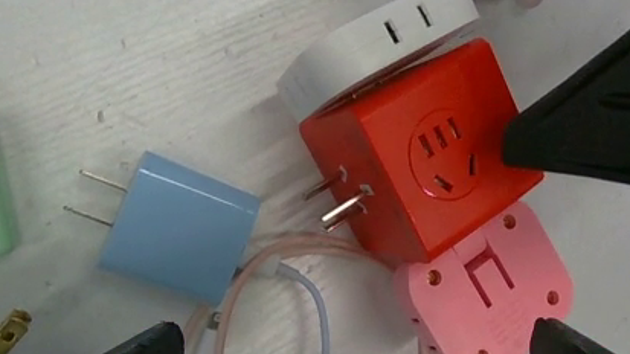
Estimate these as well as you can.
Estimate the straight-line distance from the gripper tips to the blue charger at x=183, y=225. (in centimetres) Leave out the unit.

8.0

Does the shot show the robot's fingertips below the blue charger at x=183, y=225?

yes

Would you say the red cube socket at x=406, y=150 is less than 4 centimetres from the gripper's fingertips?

no

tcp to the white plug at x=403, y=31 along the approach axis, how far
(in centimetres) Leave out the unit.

8.3

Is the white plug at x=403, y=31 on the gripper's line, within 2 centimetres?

no

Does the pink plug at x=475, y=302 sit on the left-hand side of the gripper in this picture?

no

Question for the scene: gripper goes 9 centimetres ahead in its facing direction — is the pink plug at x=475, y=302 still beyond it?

no

